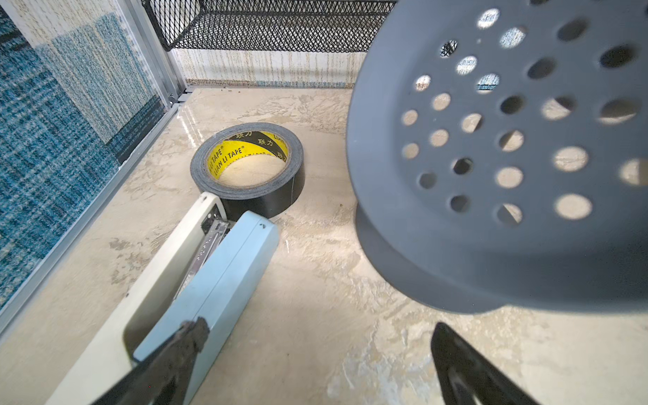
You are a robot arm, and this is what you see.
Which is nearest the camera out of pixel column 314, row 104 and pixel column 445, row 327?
Pixel column 445, row 327.
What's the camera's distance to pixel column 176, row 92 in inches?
15.6 inches.
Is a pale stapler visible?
Yes.
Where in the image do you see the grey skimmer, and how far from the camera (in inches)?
column 519, row 150, 2.8 inches
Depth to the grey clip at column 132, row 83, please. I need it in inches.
This image doesn't seem to have a grey clip in it.
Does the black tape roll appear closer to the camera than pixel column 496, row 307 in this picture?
No.
